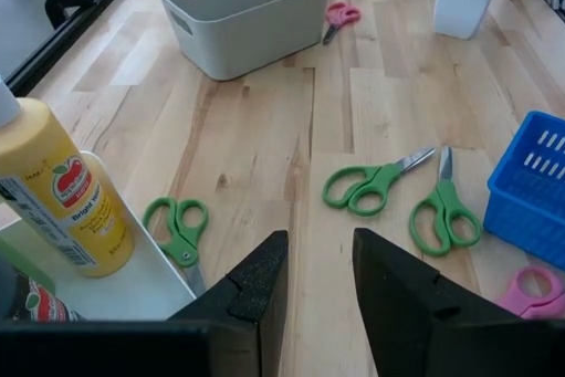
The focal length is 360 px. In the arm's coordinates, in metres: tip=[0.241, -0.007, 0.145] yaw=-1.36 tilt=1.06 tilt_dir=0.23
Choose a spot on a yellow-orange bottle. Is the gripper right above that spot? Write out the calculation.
Yellow-orange bottle: pixel (33, 177)
Where the gripper would land: (313, 373)
Gap right in the picture ≈ -0.149 m
Gap up in the picture ≈ 0.070 m
Picture right, in the arm's axes = (cos(yaw), sin(yaw)) = (cos(-1.36), sin(-1.36)) = (0.209, -0.978)
Picture up, in the arm's axes = (-sin(yaw), cos(yaw)) = (0.978, 0.209)
Move = gap right × picture right + gap up × picture up = -0.149 × (0.209, -0.978) + 0.070 × (0.978, 0.209) = (0.037, 0.160) m
Target = tip + move = (0.241, -0.007) + (0.037, 0.160) = (0.278, 0.153) m
Distance to move = √(0.037² + 0.160²) = 0.164 m
Lined up (within 0.02 m)? 0.164 ≥ 0.02, so no
